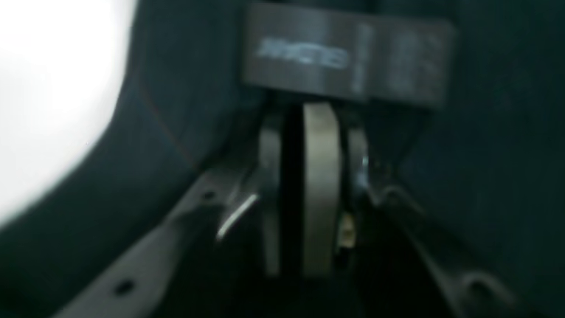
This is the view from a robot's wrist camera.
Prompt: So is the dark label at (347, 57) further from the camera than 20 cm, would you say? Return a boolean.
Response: false

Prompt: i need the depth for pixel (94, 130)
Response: 12.3 cm

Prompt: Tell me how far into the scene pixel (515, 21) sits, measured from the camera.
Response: 11.3 cm

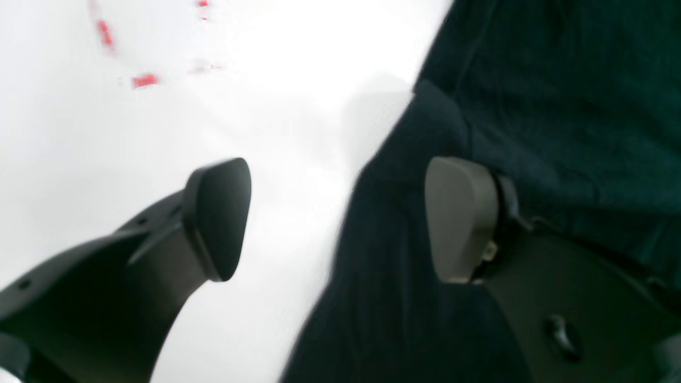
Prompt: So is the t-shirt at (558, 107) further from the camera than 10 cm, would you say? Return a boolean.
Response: true

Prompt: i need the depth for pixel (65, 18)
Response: 21.2 cm

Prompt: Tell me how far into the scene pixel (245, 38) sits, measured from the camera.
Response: 19.5 cm

